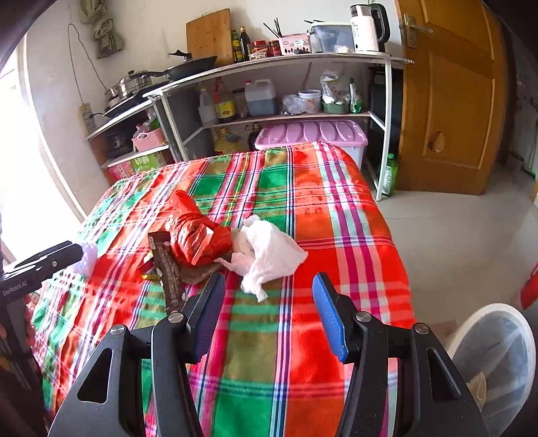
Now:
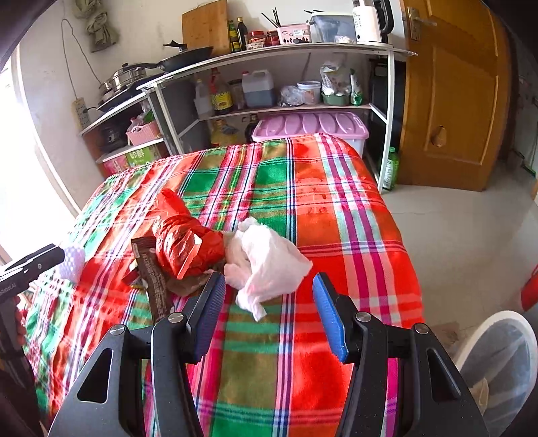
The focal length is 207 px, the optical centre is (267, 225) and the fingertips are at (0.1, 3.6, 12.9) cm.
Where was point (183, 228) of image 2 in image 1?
[196, 223]
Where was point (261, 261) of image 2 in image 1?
[263, 248]
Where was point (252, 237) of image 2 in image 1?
[255, 230]
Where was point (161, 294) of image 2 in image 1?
[174, 281]
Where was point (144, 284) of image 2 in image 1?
[158, 273]
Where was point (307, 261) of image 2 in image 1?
[303, 251]
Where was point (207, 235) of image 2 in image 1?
[217, 228]
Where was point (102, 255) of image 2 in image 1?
[114, 252]
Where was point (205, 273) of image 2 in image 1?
[215, 261]
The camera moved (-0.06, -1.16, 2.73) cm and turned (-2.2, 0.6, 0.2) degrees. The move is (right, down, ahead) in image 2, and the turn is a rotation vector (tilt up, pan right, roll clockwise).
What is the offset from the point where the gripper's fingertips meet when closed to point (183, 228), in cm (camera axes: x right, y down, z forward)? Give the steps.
Match in image 1: (196, 223)
Lens distortion: small
Without the rotation = (196, 223) rotated by (2.2, -0.6, -0.2) degrees = (193, 215)
Shift in y = 215 - 228 = -13 px
Pixels from centre = 215 - 225 = -10 px
Depth = (focal length × move down - pixels from centre × move ahead) / shift = (207 × (-1.16) - (-10) × 2.73) / (-13) = (-240.12 - (-27.3)) / (-13) = -212.82 / (-13) = 16.4 cm
Right of the camera ≈ -7.1 cm
Down from the camera ≈ 0.2 cm
Offset = (right, down, depth) - fingertips = (-7.1, 0.2, 16.4) - (0.1, 3.6, 12.9) = (-7.2, -3.4, 3.5) cm
Between the fingers? no
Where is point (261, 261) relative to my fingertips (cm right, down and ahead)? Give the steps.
Match in image 1: (263, 248)
Lens distortion: small
Without the rotation = (263, 248) rotated by (2.2, -0.6, -0.2) degrees = (261, 240)
Shift in y = 240 - 261 = -21 px
Pixels from centre = 240 - 225 = 15 px
Depth = (focal length × move down - pixels from centre × move ahead) / shift = (207 × (-1.16) - 15 × 2.73) / (-21) = (-240.12 - 40.95) / (-21) = -281.07 / (-21) = 13.4 cm
Right of the camera = (x - centre x) × depth / focal length = (261 - 267) × 13.4 / 207 = -0.4 cm
Down from the camera = (y - centre y) × depth / focal length = (261 - 225) × 13.4 / 207 = 2.3 cm
Offset = (right, down, depth) - fingertips = (-0.4, 2.3, 13.4) - (0.1, 3.6, 12.9) = (-0.5, -1.3, 0.5) cm
Between the fingers? maybe
